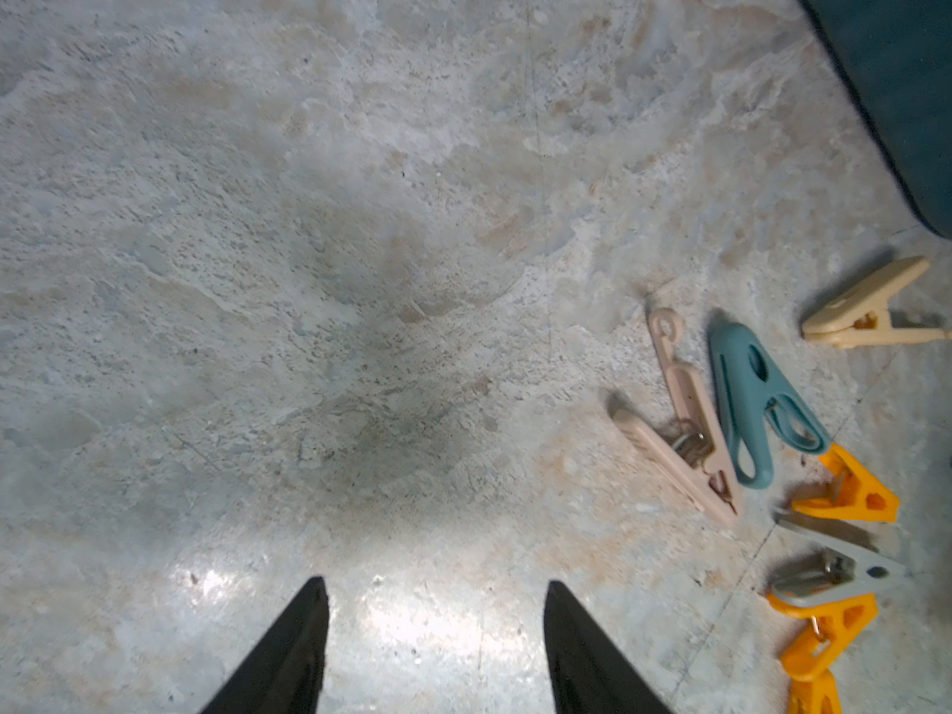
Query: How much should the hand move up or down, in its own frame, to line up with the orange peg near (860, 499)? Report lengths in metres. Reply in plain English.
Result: For the arm to point straight at the orange peg near (860, 499), its up/down shift in gripper coordinates is 0.030 metres down.
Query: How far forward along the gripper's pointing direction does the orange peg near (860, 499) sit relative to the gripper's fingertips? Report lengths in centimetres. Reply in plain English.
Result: The fingertips would draw level with the orange peg near (860, 499) after a forward move of 5.7 centimetres.
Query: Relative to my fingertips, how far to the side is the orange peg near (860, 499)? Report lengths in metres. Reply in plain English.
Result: The lateral shift required before the jaws line up with the orange peg near (860, 499) is 0.171 metres to the right.
